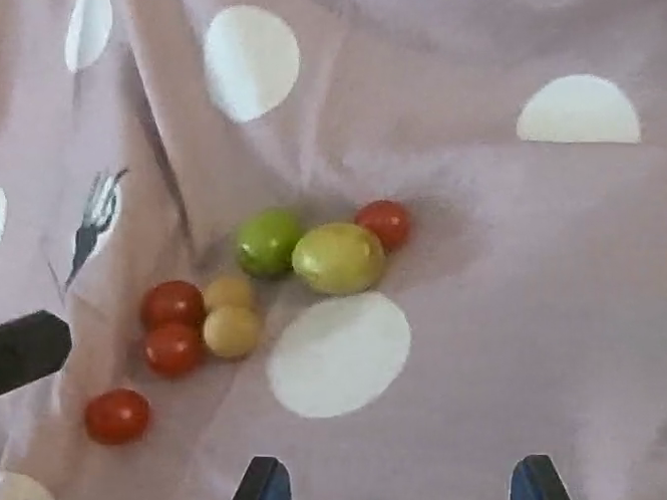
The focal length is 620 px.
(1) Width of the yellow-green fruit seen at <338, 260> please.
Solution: about 45 mm
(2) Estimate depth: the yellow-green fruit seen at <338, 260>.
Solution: about 290 mm
